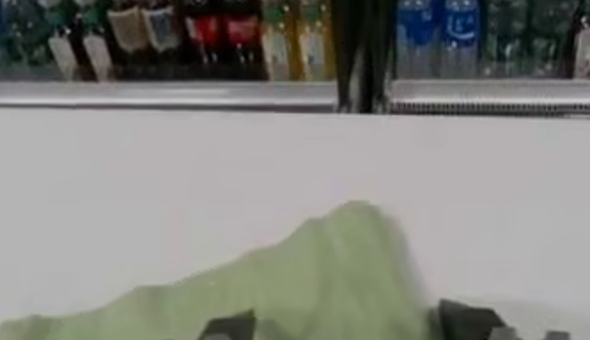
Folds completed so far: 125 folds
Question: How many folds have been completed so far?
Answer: A total of 125 folds have been completed so far.

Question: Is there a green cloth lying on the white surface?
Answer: Yes, a green cloth is lying on the white surface.

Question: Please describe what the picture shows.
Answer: The picture shows a light green piece of fabric on a white surface, with dark gripper tips at the lower edge and shelves of bottled drinks in the background.

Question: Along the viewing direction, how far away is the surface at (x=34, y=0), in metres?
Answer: 1.178

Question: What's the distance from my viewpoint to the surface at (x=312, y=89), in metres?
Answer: 1.078

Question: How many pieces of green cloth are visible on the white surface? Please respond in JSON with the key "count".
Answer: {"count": 1}

